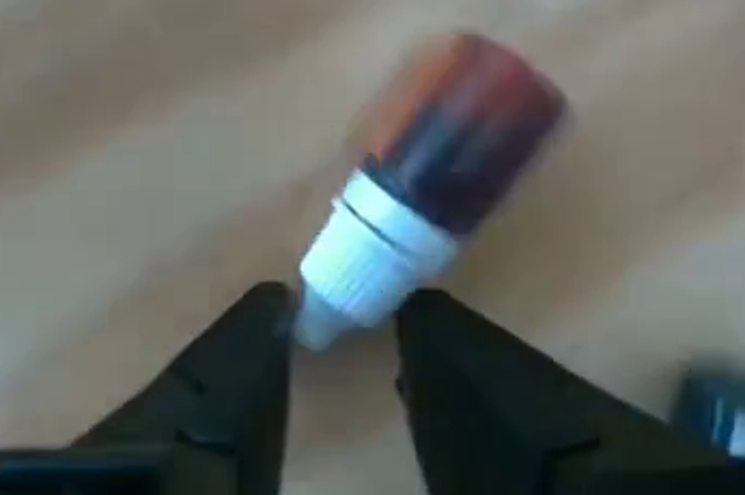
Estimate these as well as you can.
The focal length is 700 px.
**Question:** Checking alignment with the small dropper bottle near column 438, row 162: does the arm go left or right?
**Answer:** right

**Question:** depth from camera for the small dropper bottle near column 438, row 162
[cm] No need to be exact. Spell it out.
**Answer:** nine centimetres

